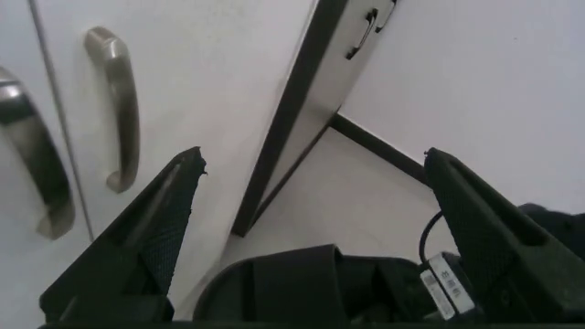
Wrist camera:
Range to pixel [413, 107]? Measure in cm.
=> 139.9
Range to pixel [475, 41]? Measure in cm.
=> 116.6
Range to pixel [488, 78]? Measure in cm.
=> 122.3
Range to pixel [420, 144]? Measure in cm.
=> 153.9
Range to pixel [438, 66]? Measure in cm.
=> 126.3
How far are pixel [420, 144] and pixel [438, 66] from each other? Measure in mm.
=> 422
